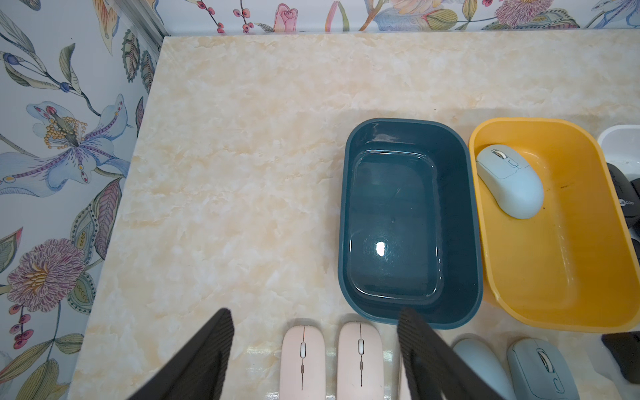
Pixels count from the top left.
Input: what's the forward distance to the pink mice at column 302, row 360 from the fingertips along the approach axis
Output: Close to 3.8 in.
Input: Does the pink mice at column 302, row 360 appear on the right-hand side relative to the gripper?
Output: no
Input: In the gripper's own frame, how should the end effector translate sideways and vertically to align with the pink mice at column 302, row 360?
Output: Move 0.7 in to the left and 8.0 in down.
